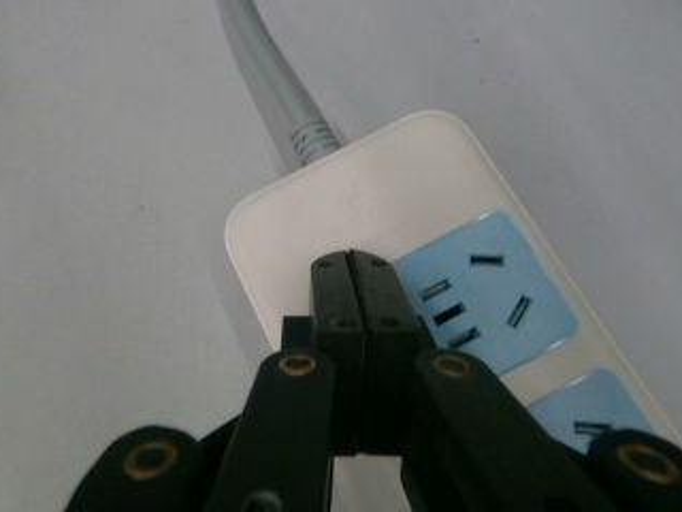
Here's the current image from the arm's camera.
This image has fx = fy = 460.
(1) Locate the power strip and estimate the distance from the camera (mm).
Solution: (382, 201), 117 mm
